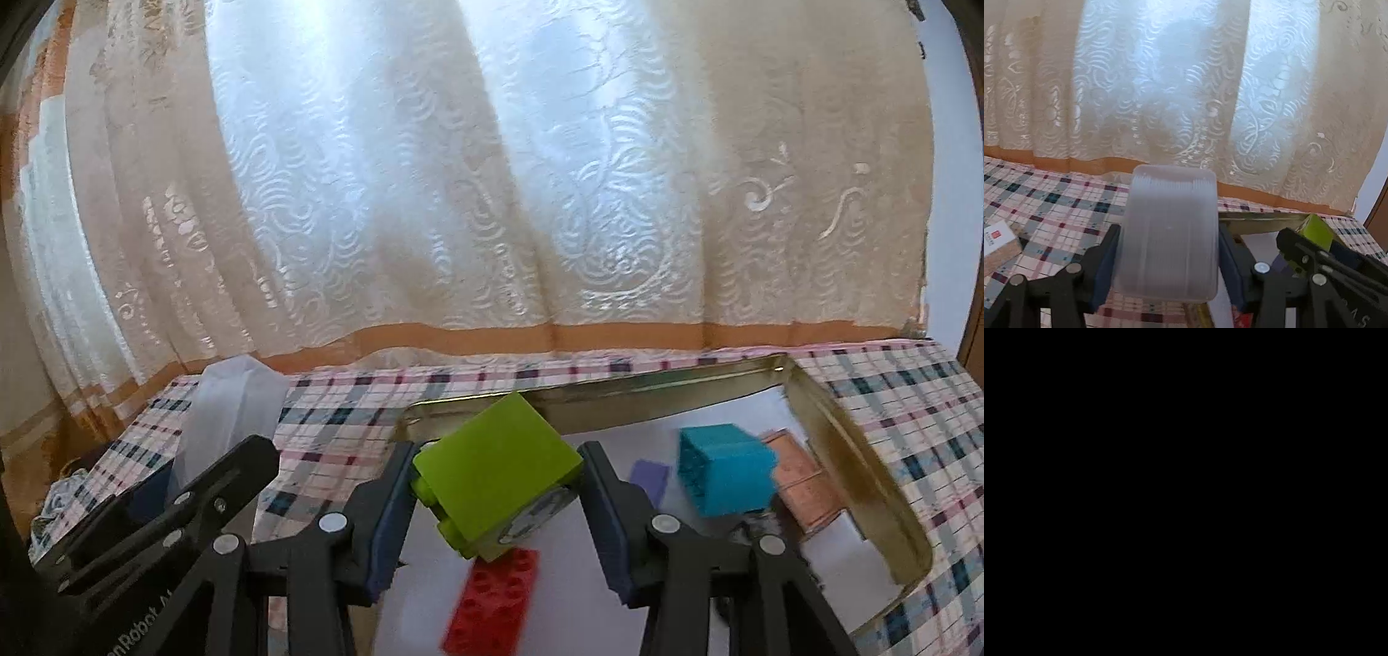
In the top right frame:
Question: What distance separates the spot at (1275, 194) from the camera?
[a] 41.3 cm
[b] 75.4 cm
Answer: a

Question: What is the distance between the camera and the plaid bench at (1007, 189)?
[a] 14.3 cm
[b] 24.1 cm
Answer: b

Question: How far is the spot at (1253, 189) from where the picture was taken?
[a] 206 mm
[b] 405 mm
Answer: b

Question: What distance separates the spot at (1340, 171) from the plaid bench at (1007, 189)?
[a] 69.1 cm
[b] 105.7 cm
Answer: a

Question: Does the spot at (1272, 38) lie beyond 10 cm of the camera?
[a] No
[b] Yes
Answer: b

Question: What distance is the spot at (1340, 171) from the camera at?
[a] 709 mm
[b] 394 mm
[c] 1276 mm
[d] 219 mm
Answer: b

